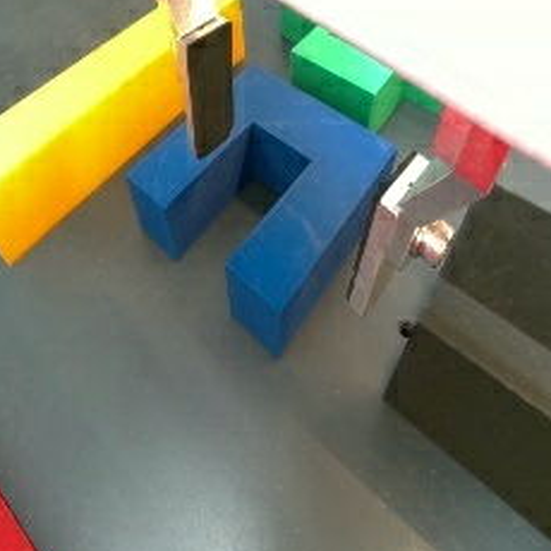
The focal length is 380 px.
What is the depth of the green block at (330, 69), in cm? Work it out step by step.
True size ≈ 7.1 cm
Edge pixels: (295, 48), (393, 107)
Size in pixels = √((393 − 295)² + (107 − 48)²) = 114 px
Distance = focal length × true size / size in pixels = 380 × 7.1 / 114 = 23.7 cm
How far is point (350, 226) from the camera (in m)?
0.181
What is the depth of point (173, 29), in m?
0.148
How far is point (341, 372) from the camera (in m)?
0.170
